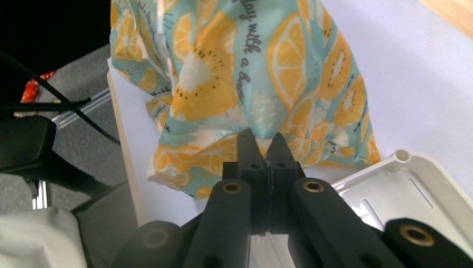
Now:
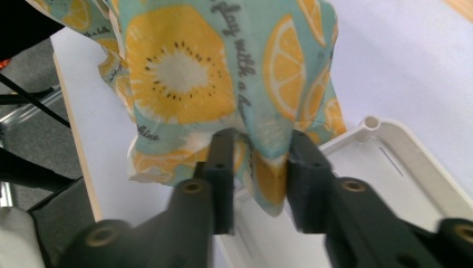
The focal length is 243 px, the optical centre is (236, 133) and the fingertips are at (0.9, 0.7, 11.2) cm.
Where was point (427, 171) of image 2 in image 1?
[457, 204]
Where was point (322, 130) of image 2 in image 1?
[361, 162]
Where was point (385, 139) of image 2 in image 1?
[416, 171]
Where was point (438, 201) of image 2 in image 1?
[469, 235]
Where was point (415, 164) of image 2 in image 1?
[445, 197]
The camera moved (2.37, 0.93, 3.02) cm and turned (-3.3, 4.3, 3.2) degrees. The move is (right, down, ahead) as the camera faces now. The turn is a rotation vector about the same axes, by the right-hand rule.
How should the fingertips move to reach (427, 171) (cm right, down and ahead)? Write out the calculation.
Match in image 1: (457, 204)
Lens distortion: small
Corrected for the turn = (457, 204) rotated by (3.3, -4.3, -3.2) degrees = (426, 174)
Disparity in y = 174 - 171 = 3 px, too small to triangulate
Depth ≈ 22.2 cm
Right of the camera ≈ 17.7 cm
Down from the camera ≈ 3.5 cm
From the fingertips = (right, down, depth) - fingertips = (17.7, 3.5, 22.2) - (0.9, 0.7, 11.2) = (16.8, 2.8, 11.0) cm
Between the fingers? no
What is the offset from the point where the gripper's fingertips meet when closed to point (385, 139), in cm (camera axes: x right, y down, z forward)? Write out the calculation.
Match in image 1: (416, 171)
Lens distortion: small
Corrected for the turn = (416, 171) rotated by (3.3, -4.3, -3.2) degrees = (390, 146)
Disparity in y = 146 - 139 = 7 px, too small to triangulate
Depth ≈ 25.3 cm
Right of the camera ≈ 15.7 cm
Down from the camera ≈ 0.6 cm
From the fingertips = (right, down, depth) - fingertips = (15.7, 0.6, 25.3) - (0.9, 0.7, 11.2) = (14.8, -0.1, 14.1) cm
Between the fingers? no
